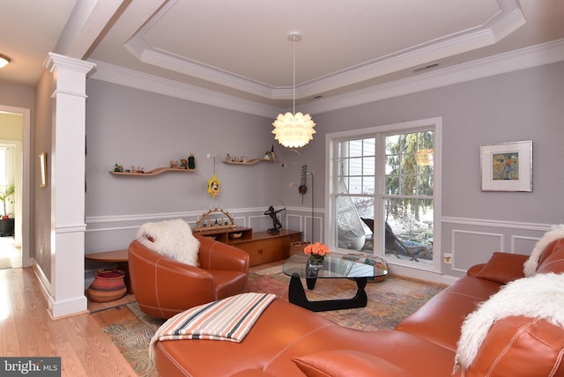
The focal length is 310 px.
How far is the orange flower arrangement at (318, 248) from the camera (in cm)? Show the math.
Edge pixels: (304, 248), (330, 251)
Physical span ≈ 26.6 cm
Span in the image = √((330 − 304)² + (251 − 248)²) = 26 px
Depth = focal length × physical span ÷ span in the image = 310 × 26.6 ÷ 26 = 317.2 cm
